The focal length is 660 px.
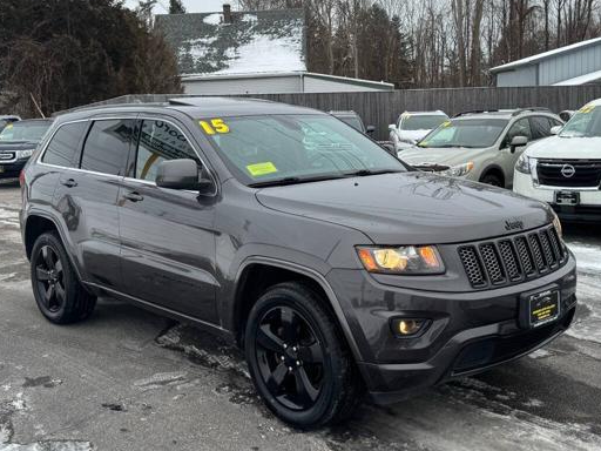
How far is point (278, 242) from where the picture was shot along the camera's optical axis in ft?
11.1

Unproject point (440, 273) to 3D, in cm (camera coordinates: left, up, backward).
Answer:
(-65, -22, -308)

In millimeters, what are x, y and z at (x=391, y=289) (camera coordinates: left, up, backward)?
(-417, -293, -3033)

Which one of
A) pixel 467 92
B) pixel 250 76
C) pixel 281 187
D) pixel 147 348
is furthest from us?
pixel 250 76

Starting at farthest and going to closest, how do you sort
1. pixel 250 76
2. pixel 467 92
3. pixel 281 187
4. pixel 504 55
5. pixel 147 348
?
pixel 504 55 → pixel 250 76 → pixel 467 92 → pixel 147 348 → pixel 281 187

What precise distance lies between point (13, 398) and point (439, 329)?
2643 mm

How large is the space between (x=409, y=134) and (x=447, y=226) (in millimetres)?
15104

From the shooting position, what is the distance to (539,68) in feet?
85.2

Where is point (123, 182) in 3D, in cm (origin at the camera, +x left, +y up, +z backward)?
(122, 30, -453)

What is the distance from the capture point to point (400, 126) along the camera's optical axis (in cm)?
1870

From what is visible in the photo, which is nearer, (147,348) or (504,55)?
(147,348)

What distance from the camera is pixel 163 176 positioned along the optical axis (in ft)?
12.3

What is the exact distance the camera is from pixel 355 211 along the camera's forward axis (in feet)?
10.8

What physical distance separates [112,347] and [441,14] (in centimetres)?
5155

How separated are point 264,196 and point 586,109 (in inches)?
305

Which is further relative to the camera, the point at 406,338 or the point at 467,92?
the point at 467,92

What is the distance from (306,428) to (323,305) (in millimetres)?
670

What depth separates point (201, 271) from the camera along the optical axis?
3866mm

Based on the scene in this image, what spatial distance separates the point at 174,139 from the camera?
14.0 feet

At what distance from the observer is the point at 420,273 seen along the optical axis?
3075 millimetres

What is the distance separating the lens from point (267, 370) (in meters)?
3.64

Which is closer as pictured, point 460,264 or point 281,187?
point 460,264

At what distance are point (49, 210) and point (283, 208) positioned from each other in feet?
8.61
